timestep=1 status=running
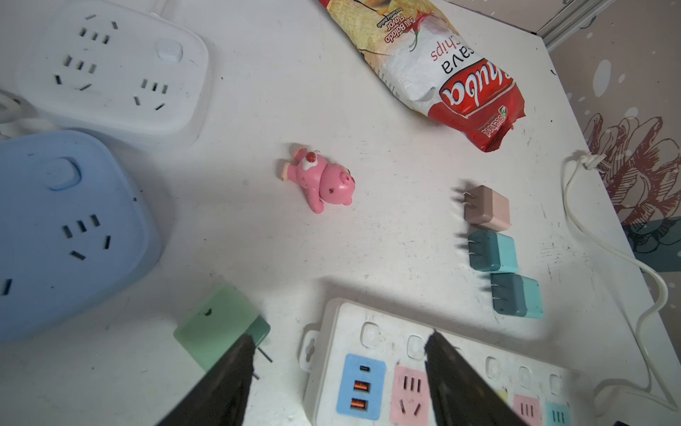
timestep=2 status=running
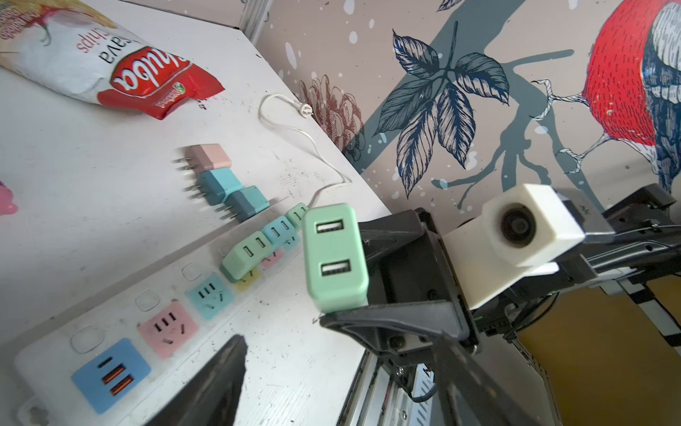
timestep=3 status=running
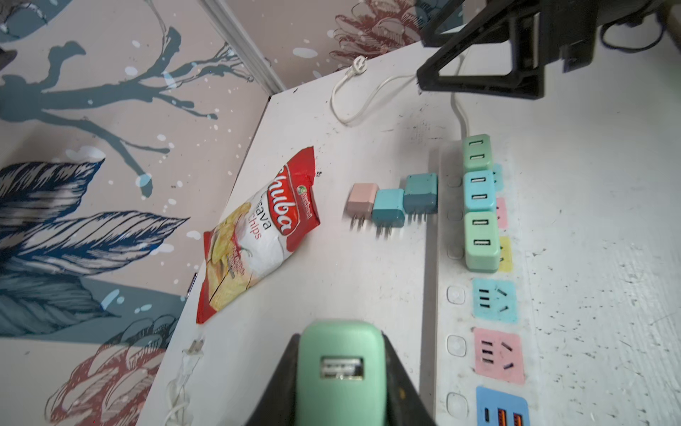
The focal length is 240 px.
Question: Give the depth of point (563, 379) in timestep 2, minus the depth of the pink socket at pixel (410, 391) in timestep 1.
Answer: 51.5 cm

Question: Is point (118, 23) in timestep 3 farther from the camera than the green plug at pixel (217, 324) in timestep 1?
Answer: yep

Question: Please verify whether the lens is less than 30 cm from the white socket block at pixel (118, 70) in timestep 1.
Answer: yep

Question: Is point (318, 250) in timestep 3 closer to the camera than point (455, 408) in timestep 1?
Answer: nope

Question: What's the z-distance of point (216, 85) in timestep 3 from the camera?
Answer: 58.1 cm

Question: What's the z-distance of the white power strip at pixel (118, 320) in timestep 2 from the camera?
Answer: 19.6 cm

